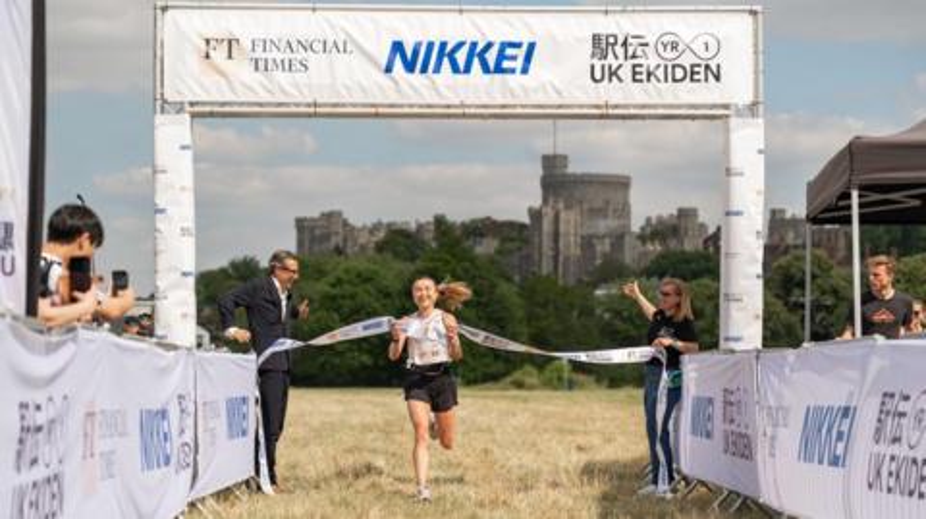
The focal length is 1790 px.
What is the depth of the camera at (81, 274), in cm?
877.3
